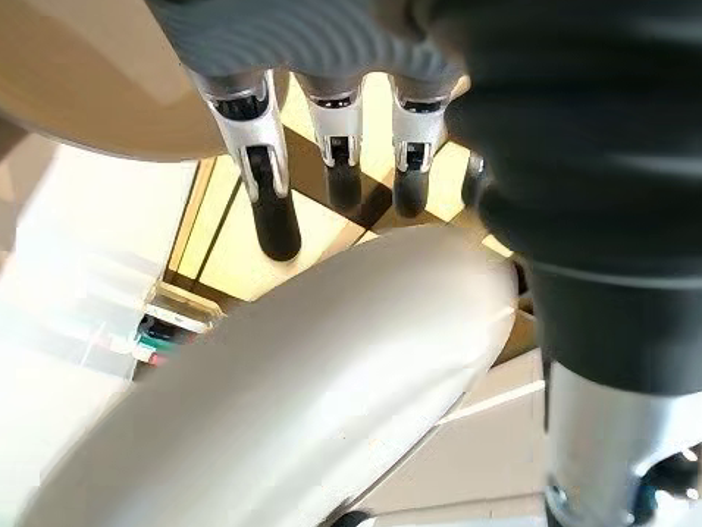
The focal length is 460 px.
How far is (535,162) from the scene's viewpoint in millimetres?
61

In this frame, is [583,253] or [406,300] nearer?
[583,253]

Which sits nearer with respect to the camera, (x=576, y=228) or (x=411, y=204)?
(x=576, y=228)

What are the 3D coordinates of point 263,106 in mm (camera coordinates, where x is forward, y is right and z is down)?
(118, -21, -38)

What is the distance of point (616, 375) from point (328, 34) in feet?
0.238

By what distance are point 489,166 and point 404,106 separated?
78mm

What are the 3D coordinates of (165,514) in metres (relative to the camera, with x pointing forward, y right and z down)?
(0.096, -0.038, 0.052)

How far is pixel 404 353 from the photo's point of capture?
0.116 meters

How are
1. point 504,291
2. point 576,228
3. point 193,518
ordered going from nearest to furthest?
1. point 576,228
2. point 193,518
3. point 504,291

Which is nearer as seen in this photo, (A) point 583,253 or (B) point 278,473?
(A) point 583,253

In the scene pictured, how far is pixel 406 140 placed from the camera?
15.4 cm

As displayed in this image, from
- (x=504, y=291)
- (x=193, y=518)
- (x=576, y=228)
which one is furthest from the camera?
(x=504, y=291)

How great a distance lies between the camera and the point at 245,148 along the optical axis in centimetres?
12.6

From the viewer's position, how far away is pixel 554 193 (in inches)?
2.42

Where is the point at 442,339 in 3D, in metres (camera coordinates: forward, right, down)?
(0.123, 0.025, 0.021)

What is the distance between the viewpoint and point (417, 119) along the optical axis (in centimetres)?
14.2

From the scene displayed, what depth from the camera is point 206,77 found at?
0.103 meters

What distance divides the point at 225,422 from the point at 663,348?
0.081 m

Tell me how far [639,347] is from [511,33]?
0.046m

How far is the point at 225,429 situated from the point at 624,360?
0.250 ft

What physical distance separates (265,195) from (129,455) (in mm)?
76

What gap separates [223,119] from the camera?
0.120 metres

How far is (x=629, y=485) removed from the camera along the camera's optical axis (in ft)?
0.258
